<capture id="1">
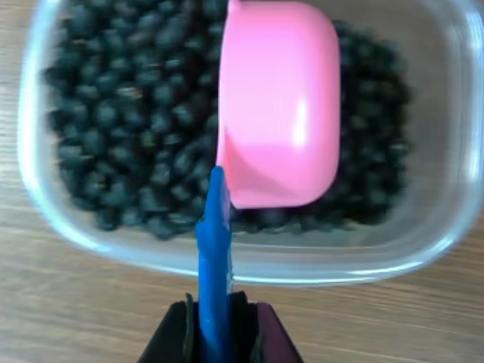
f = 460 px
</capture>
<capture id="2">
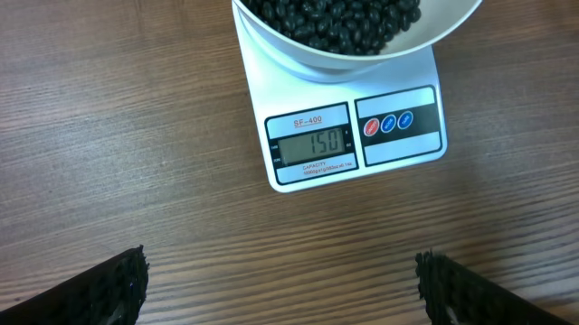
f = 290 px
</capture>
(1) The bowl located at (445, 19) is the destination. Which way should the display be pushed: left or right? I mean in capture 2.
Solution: right
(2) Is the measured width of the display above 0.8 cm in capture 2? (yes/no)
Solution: yes
